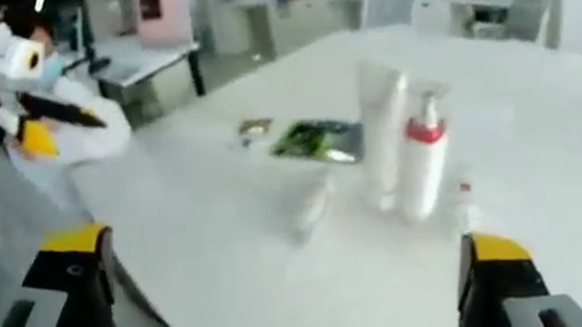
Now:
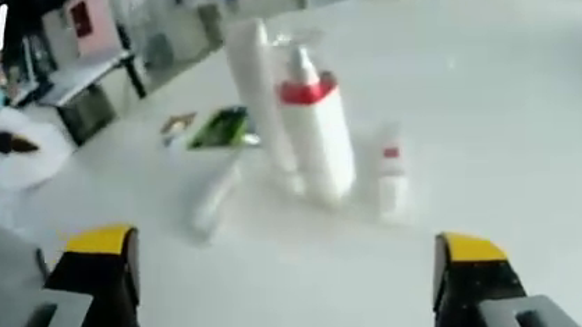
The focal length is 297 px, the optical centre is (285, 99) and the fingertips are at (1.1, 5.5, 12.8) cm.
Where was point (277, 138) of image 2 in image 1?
[385, 163]
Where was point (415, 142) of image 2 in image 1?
[480, 180]
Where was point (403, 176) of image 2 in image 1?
[475, 206]
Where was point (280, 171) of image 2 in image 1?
[378, 190]
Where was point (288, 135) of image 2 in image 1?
[398, 163]
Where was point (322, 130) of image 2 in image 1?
[431, 163]
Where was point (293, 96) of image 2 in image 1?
[414, 135]
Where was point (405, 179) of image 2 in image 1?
[472, 209]
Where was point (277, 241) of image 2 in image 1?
[370, 249]
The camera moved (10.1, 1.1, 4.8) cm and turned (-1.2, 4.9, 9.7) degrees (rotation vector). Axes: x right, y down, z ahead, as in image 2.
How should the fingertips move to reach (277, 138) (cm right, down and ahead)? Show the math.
Same point in image 1: (385, 163)
Lens distortion: too large to triangulate
Estimated depth ~ 26.8 cm
Right of the camera = (x - centre x) * depth / focal length = (277 - 285) * 26.8 / 297 = -0.7 cm
Down from the camera = (y - centre y) * depth / focal length = (138 - 99) * 26.8 / 297 = 3.5 cm
Offset = (right, down, depth) - fingertips = (-0.7, 3.5, 26.8) - (1.1, 5.5, 12.8) = (-1.8, -2.0, 14.0) cm
Is that point where the fingertips would close? no
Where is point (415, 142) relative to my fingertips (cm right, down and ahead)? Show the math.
Same point in image 1: (480, 180)
Lens distortion: too large to triangulate
Estimated depth ~ 31.5 cm
Right of the camera ~ 15.0 cm
Down from the camera ~ 5.0 cm
Offset = (right, down, depth) - fingertips = (15.0, 5.0, 31.5) - (1.1, 5.5, 12.8) = (13.9, -0.5, 18.7) cm
Is that point where the fingertips would close? no
